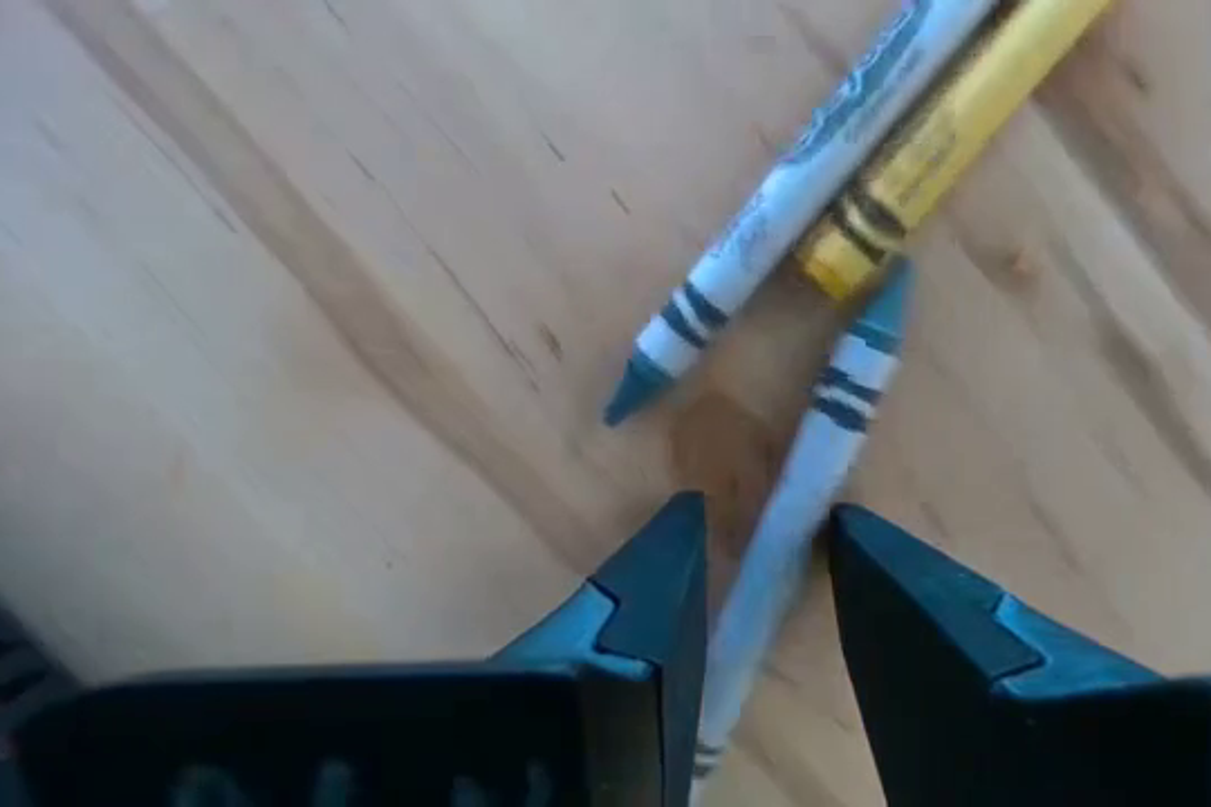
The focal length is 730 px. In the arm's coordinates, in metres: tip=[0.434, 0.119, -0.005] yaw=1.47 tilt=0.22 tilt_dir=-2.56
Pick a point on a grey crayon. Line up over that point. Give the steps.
Grey crayon: at (828, 427)
Going straight down, the gripper lands at: (787, 528)
Offset right in the image ≈ 0.005 m
Offset up in the image ≈ 0.017 m
Image right, in the arm's axes = (cos(yaw), sin(yaw)) = (cos(1.47), sin(1.47)) = (0.101, 0.995)
Image up, in the arm's axes = (-sin(yaw), cos(yaw)) = (-0.995, 0.101)
Move = offset right · image right + offset up · image up = 0.005 · (0.101, 0.995) + 0.017 · (-0.995, 0.101) = (-0.016, 0.007) m
New position = tip + move = (0.434, 0.119) + (-0.016, 0.007) = (0.418, 0.126) m
Length of the move = √((-0.016)² + 0.007²) = 0.017 m
Lined up to begin with (within 0.02 m)? 0.017 < 0.02, so yes
